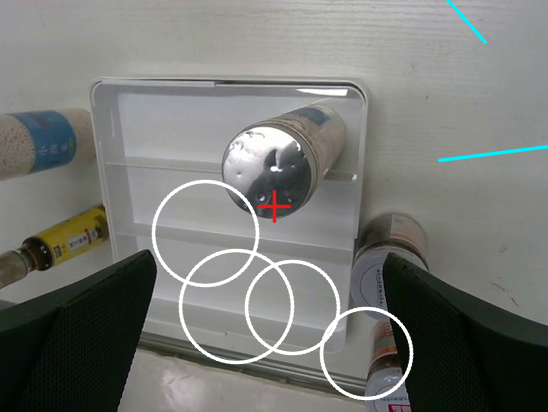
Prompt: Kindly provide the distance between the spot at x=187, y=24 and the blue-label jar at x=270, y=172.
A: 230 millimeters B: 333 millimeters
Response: A

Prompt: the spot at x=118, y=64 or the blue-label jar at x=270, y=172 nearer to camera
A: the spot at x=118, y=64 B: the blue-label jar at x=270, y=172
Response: B

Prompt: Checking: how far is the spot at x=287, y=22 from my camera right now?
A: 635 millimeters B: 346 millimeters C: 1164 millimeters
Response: B

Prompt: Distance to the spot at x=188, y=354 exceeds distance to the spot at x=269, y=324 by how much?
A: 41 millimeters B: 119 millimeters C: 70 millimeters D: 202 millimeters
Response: C

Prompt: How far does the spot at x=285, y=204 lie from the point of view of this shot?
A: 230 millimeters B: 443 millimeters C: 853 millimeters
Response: A

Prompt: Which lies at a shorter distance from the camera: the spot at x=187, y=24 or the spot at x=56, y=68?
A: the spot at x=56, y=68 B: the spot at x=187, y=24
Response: B

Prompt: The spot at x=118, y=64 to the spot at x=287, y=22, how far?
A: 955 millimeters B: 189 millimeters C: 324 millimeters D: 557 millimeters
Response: B

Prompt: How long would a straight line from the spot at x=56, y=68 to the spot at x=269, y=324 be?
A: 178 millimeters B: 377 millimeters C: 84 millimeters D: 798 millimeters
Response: B

